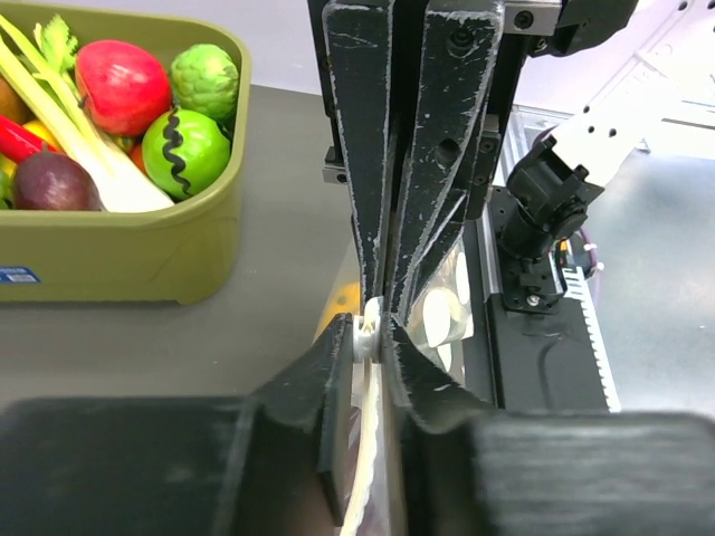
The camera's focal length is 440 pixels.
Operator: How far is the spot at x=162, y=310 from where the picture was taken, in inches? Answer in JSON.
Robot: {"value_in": 17.6}
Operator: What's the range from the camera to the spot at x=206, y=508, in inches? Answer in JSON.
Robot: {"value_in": 1.2}
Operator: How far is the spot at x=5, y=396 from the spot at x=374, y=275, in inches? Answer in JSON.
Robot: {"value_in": 16.0}
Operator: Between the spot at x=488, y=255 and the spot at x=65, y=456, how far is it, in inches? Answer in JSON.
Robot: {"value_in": 21.6}
